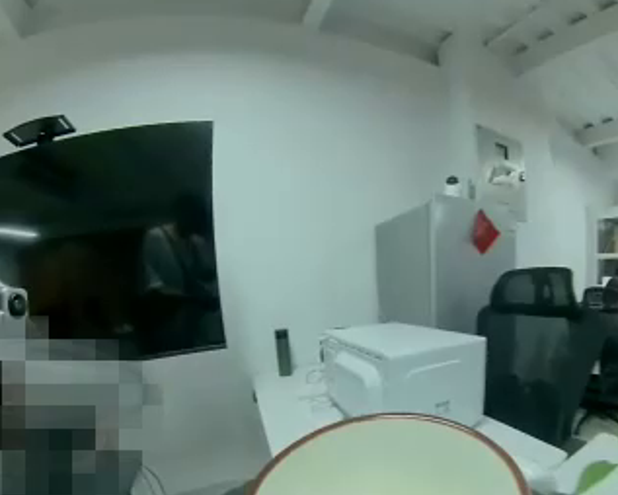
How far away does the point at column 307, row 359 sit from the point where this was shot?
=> About 1429 mm from the camera.
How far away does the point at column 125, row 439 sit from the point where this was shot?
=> About 1172 mm from the camera.
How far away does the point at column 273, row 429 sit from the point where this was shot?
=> About 765 mm from the camera.
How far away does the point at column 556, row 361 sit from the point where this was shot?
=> About 676 mm from the camera.
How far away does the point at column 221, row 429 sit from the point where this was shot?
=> About 1272 mm from the camera.
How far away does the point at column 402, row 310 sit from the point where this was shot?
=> About 1293 mm from the camera.
